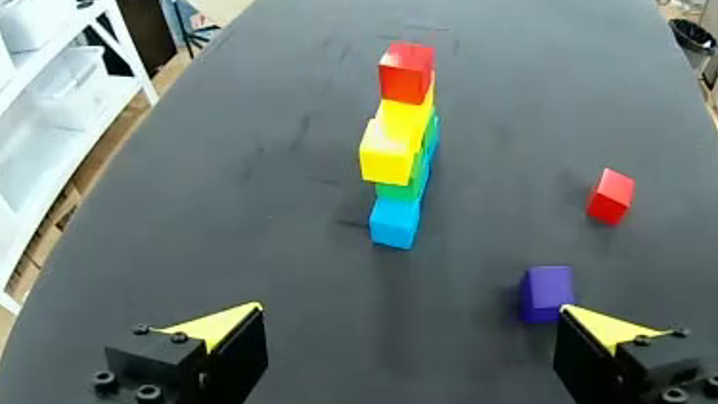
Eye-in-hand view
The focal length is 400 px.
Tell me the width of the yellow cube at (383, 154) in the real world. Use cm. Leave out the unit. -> 3.3
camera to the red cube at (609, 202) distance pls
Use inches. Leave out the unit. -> 11.7
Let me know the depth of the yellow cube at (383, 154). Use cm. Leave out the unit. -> 24.9
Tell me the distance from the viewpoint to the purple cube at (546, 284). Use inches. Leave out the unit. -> 9.8
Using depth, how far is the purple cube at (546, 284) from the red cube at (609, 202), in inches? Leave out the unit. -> 3.9
